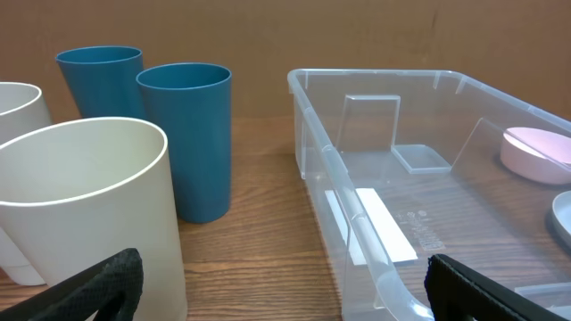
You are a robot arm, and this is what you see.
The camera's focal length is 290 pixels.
the container near 401,128 lateral side relative to the gripper: Right
jaw tips to the container near 401,128 forward along the approach axis: 15 in
